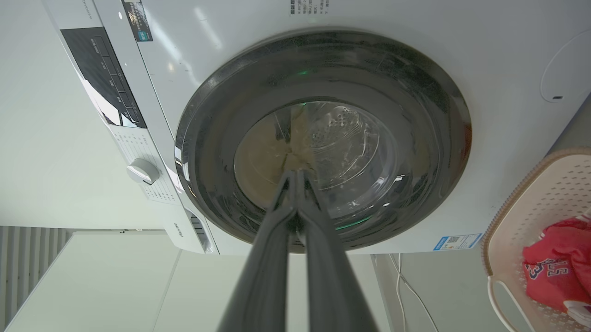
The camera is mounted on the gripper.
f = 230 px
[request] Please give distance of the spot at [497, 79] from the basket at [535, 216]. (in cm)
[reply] Going straight from the spot at [497, 79] to the basket at [535, 216] covers 25.3cm.
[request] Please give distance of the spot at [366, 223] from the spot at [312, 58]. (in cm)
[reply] Going straight from the spot at [366, 223] to the spot at [312, 58] covers 36.2cm.
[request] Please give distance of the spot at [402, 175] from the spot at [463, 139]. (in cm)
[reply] Going straight from the spot at [402, 175] to the spot at [463, 139] covers 10.6cm.
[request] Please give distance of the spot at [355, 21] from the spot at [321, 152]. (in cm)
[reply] Going straight from the spot at [355, 21] to the spot at [321, 152] covers 24.1cm.
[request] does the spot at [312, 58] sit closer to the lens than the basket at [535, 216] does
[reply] yes
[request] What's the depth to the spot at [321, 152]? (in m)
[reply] The distance between the lens and the spot at [321, 152] is 0.461m.
